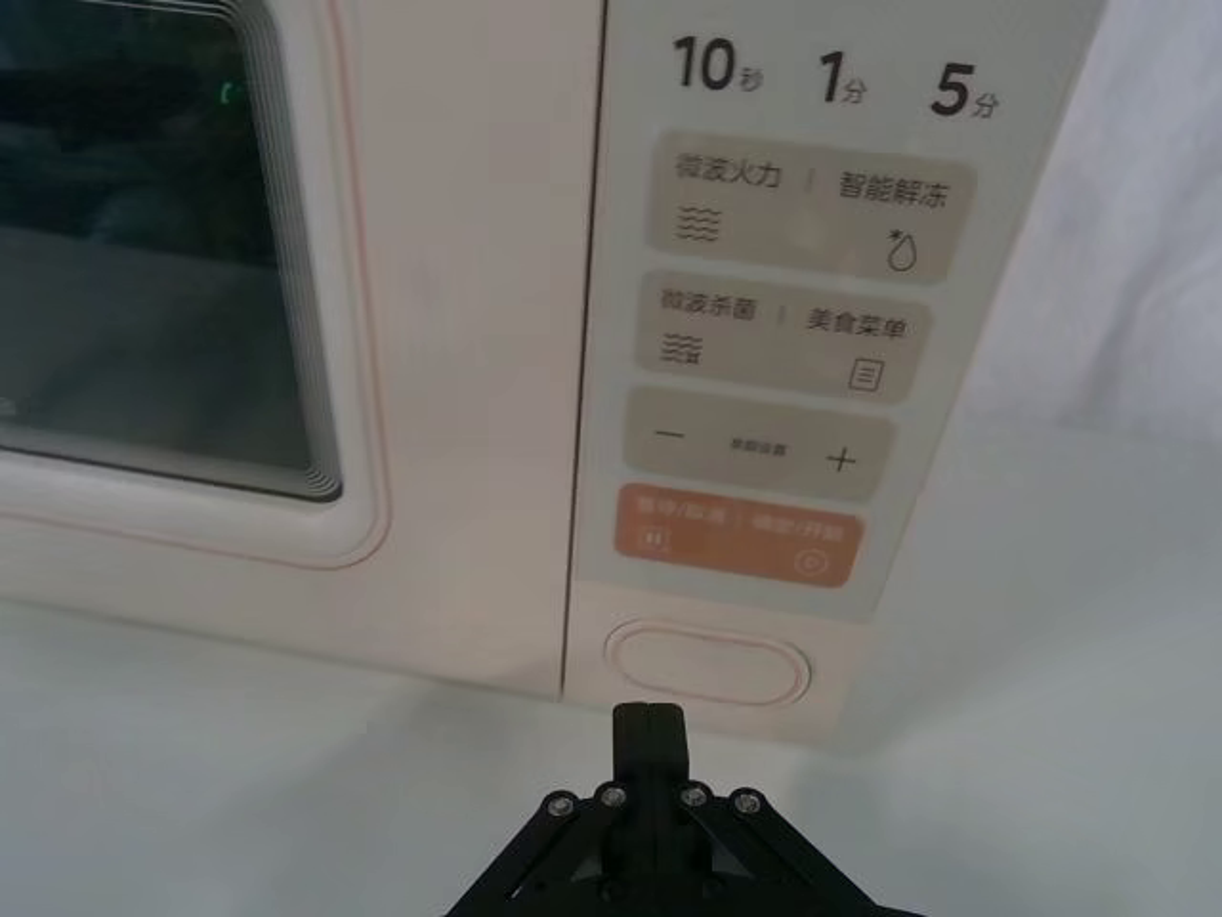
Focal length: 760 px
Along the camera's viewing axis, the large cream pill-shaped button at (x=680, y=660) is 21 centimeters out.
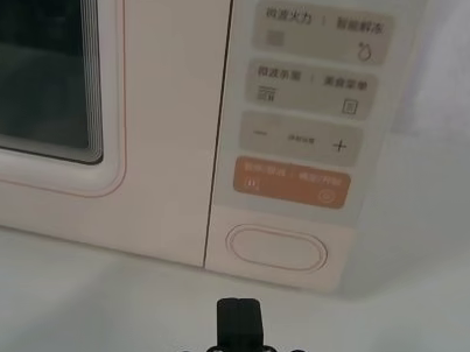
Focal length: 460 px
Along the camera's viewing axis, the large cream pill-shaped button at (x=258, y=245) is 26 centimeters out.
